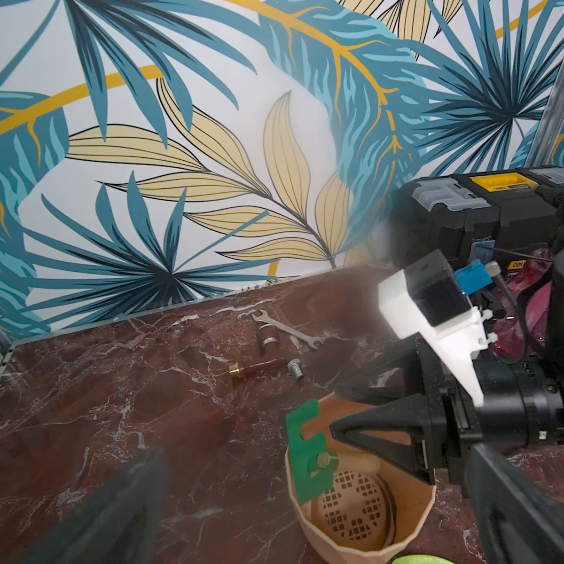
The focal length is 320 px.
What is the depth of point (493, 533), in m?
0.083
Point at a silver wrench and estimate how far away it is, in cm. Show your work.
Position in the image: (314, 341)
Edge pixels: (258, 314), (319, 344)
Span in the image = √((319 - 258)² + (344 - 314)²) = 68 px
Physical span ≈ 13.1 cm
Depth = focal length × physical span / span in the image = 320 × 13.1 / 68 = 61.6 cm
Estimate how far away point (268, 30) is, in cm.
48.4
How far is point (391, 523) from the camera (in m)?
0.345
